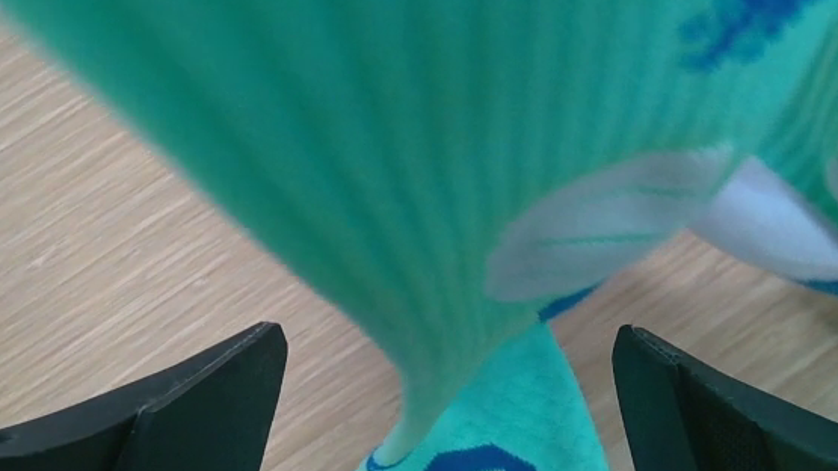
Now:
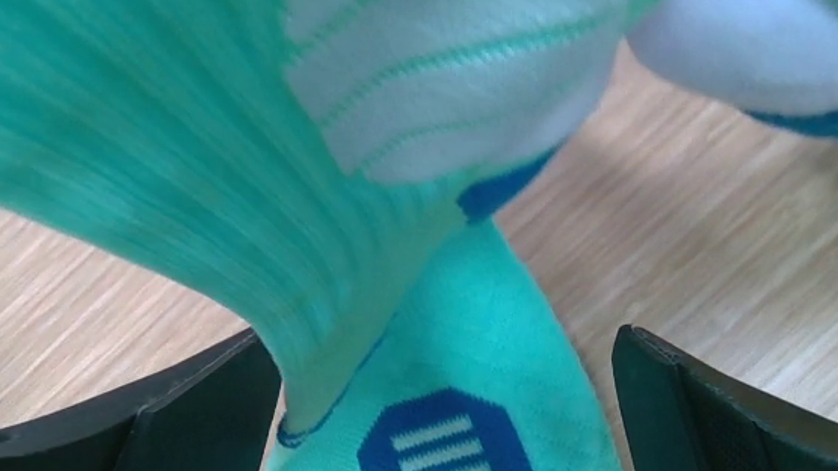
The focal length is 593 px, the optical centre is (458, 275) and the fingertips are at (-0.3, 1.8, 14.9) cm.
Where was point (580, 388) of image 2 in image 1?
[596, 460]
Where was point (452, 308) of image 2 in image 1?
[504, 382]
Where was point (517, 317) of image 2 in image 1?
[553, 395]
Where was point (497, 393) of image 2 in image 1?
[530, 454]
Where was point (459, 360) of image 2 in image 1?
[502, 423]
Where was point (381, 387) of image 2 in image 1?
[439, 437]
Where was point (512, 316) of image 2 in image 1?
[550, 394]
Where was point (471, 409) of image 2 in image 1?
[507, 465]
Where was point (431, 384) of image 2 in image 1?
[477, 439]
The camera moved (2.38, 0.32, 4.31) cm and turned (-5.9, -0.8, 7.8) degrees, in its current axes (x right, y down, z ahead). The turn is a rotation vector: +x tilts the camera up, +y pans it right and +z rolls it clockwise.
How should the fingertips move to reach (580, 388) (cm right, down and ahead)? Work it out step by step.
Same point in image 1: (596, 460)
Lens distortion: small
Corrected for the turn = (596, 460) rotated by (5.9, 0.8, -7.8) degrees = (621, 375)
Disparity in x = 621 - 580 = 41 px
Pixels from centre = 621 - 458 = 163 px
Depth = (focal length * move right - pixels from centre * move ahead) / disparity = (593 * 2.38 - 163 * 4.31) / 41 = (1411.34 - 702.53) / 41 = 708.81 / 41 = 17.3 cm
Right of the camera = (x - centre x) * depth / focal length = (580 - 458) * 17.3 / 593 = 3.6 cm
Down from the camera = (y - centre y) * depth / focal length = (388 - 275) * 17.3 / 593 = 3.3 cm
From the fingertips = (right, down, depth) - fingertips = (3.6, 3.3, 17.3) - (-0.3, 1.8, 14.9) = (3.9, 1.5, 2.4) cm
Between the fingers? no
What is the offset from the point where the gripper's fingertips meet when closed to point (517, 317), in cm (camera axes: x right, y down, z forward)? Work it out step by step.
Same point in image 1: (553, 395)
Lens distortion: small
Corrected for the turn = (553, 395) rotated by (5.9, 0.8, -7.8) degrees = (571, 319)
Disparity in x = 571 - 517 = 54 px
Pixels from centre = 571 - 458 = 113 px
Depth = (focal length * move right - pixels from centre * move ahead) / disparity = (593 * 2.38 - 113 * 4.31) / 54 = (1411.34 - 487.03) / 54 = 924.31 / 54 = 17.1 cm
Right of the camera = (x - centre x) * depth / focal length = (517 - 458) * 17.1 / 593 = 1.7 cm
Down from the camera = (y - centre y) * depth / focal length = (317 - 275) * 17.1 / 593 = 1.2 cm
From the fingertips = (right, down, depth) - fingertips = (1.7, 1.2, 17.1) - (-0.3, 1.8, 14.9) = (2.0, -0.6, 2.2) cm
Between the fingers? no
